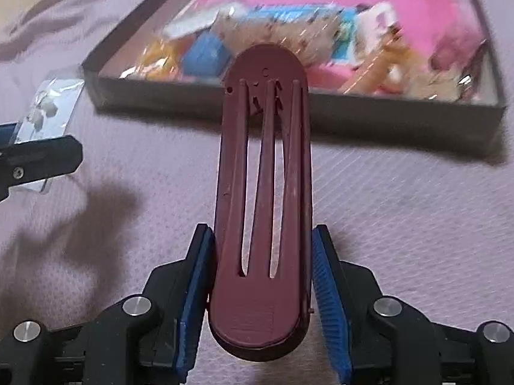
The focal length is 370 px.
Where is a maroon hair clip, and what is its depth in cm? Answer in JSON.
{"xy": [259, 313], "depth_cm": 9.1}
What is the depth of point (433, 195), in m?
0.185
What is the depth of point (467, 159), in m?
0.194
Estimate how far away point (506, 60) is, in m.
0.240
